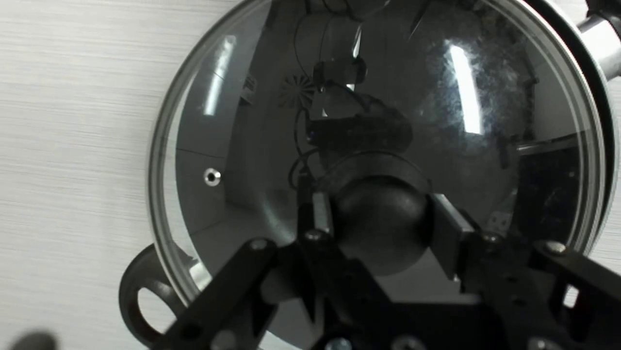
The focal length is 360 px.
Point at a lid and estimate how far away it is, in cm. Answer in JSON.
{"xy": [428, 93], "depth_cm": 19.2}
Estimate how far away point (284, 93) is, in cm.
19.7
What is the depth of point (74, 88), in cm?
31.6
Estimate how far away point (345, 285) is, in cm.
9.4
